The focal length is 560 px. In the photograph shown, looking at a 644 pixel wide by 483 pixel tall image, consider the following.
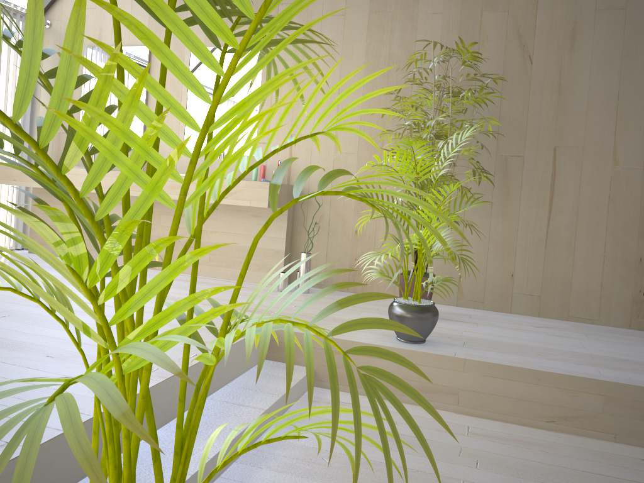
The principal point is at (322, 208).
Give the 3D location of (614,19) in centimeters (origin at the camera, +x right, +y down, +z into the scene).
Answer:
(192, -124, 366)

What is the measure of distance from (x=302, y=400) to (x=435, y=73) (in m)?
2.50

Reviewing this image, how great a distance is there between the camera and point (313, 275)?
4.27 metres

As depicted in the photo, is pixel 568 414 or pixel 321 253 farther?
pixel 321 253

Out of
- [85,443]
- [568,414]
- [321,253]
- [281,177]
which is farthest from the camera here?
[321,253]

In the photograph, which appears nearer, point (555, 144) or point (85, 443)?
point (85, 443)

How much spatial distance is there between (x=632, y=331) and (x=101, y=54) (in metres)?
4.61

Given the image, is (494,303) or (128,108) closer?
(128,108)

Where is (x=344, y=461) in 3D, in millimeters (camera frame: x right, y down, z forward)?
(83, 942, 2065)

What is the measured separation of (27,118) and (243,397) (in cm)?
372

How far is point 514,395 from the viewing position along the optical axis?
256 cm

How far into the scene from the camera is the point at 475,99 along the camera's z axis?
332 centimetres

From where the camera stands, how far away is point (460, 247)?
13.0 feet

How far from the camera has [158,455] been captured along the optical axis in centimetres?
72

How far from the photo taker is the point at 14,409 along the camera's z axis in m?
0.50

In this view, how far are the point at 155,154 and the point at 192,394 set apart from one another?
1.85 meters

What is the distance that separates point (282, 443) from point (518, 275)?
2.28 metres

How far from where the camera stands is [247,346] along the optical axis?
1.77 ft

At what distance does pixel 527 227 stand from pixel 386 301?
3.59 ft

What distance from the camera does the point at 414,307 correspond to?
109 inches

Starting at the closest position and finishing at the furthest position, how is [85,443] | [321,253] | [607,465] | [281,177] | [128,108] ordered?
[85,443]
[128,108]
[281,177]
[607,465]
[321,253]

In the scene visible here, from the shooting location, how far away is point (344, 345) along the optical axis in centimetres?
280

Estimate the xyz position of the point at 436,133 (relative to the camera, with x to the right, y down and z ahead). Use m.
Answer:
(0.69, -0.45, 3.35)
